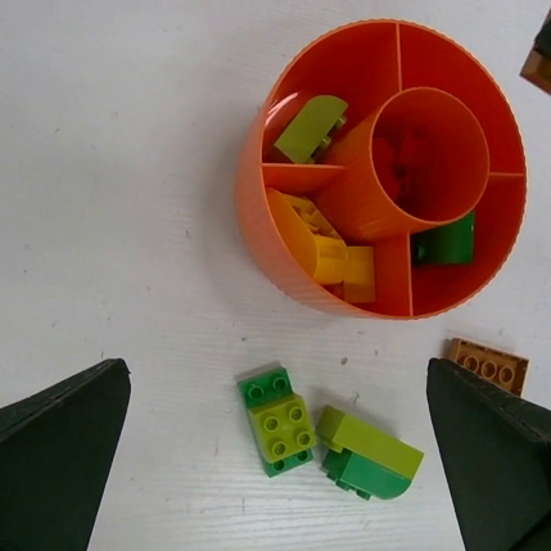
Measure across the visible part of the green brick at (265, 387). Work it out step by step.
Real size ~ 3.1 cm
Endpoints: (241, 396), (288, 380)
Apparent size = sqrt((288 - 241)**2 + (396 - 380)**2) = 50 px
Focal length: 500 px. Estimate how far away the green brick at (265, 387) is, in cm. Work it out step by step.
Distance = focal length * real size / apparent size = 500 * 3.1 / 50 = 31.0 cm
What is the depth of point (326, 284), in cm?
26.5
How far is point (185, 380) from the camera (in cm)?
30.9
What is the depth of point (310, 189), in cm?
26.6
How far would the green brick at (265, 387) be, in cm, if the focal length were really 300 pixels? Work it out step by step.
Distance = focal length * real size / apparent size = 300 * 3.1 / 50 = 18.6 cm
